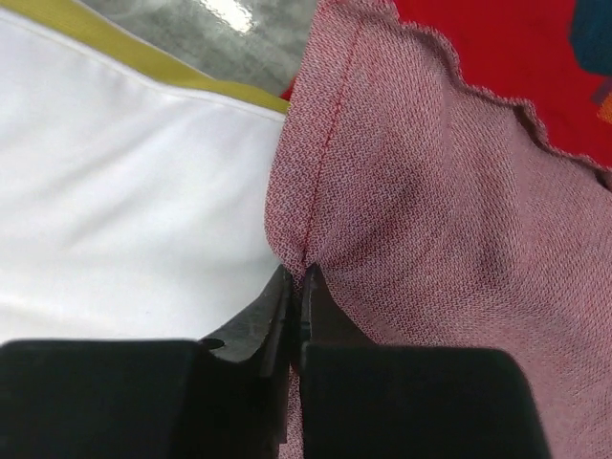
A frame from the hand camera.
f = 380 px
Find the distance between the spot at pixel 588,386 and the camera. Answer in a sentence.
The distance from the camera to the spot at pixel 588,386 comes out to 17.6 centimeters.

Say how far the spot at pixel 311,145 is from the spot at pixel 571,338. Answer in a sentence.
The segment joining the spot at pixel 311,145 and the spot at pixel 571,338 has a length of 14.4 centimeters.

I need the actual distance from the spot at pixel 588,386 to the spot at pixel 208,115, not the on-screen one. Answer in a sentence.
The distance from the spot at pixel 588,386 to the spot at pixel 208,115 is 20.9 centimeters.

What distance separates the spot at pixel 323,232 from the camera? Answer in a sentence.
The distance from the camera to the spot at pixel 323,232 is 13.7 centimeters.

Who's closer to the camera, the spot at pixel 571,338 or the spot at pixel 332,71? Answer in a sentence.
Checking the spot at pixel 571,338 against the spot at pixel 332,71, the one with less depth is the spot at pixel 332,71.

